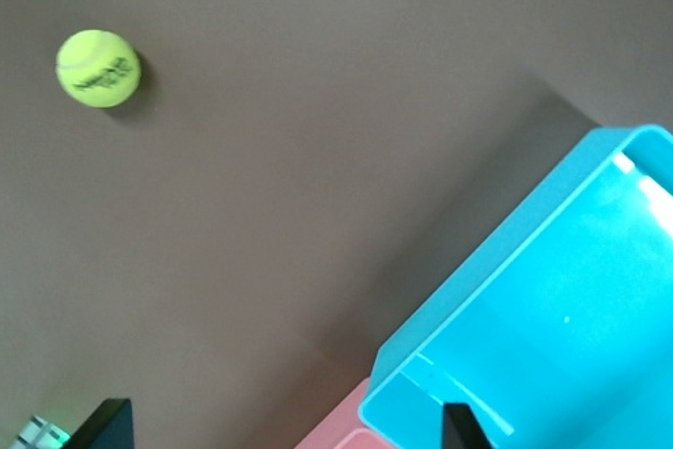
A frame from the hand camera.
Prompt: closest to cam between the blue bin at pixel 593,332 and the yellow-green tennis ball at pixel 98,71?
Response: the yellow-green tennis ball

